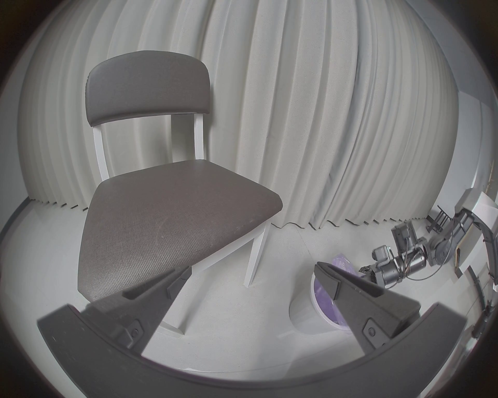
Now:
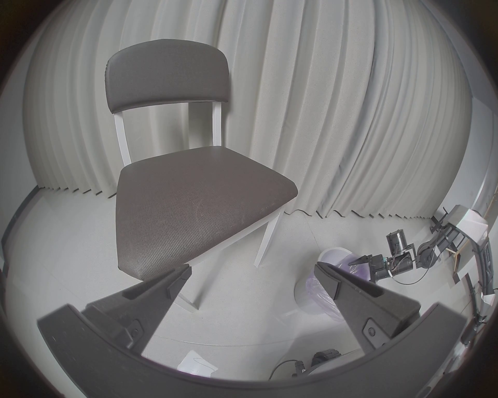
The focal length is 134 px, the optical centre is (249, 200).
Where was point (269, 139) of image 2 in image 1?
[255, 151]
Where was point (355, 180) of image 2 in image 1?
[347, 188]
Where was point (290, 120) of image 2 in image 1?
[275, 130]
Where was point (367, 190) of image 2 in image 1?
[360, 197]
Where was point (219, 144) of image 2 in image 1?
[202, 157]
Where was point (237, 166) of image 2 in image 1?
[216, 180]
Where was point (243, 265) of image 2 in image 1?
[233, 285]
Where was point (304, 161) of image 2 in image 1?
[292, 172]
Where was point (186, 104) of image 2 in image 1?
[168, 117]
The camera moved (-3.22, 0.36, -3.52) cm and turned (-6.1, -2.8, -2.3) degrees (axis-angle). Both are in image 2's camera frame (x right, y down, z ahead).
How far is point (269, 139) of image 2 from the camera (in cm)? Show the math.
In image 1: (255, 151)
Lens distortion: small
With the camera's turn undone = (255, 151) rotated by (6.1, 2.8, 2.3) degrees = (264, 134)
Disparity in x = 264 - 269 = -5 px, too small to triangulate
Estimated depth ~ 61.3 cm
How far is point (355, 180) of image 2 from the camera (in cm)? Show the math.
In image 1: (347, 188)
Lens distortion: too large to triangulate
Estimated depth ~ 78.8 cm
